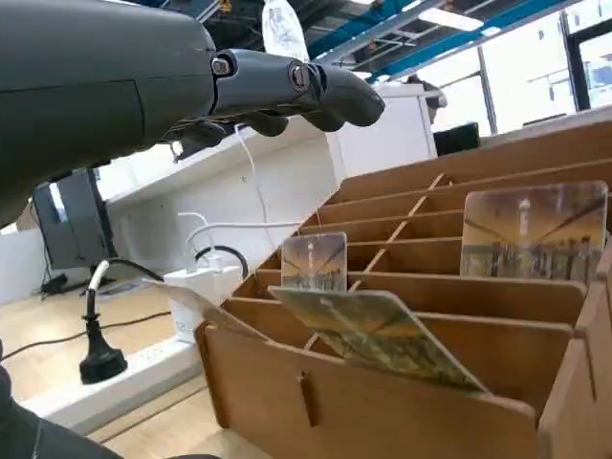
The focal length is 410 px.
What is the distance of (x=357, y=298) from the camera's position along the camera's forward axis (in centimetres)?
11.6

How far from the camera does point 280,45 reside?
0.642 m

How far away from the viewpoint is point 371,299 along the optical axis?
0.113 m

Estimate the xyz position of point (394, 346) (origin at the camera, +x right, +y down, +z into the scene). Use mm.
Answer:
(28, 37, 132)

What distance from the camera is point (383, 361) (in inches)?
5.79

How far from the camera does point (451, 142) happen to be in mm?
2610

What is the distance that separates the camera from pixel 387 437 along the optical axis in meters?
0.158

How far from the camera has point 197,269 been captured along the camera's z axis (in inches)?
15.21

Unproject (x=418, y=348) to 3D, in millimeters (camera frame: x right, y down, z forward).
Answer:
(33, 36, 125)

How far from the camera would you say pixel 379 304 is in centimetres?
11.3

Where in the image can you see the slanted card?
[374, 335]
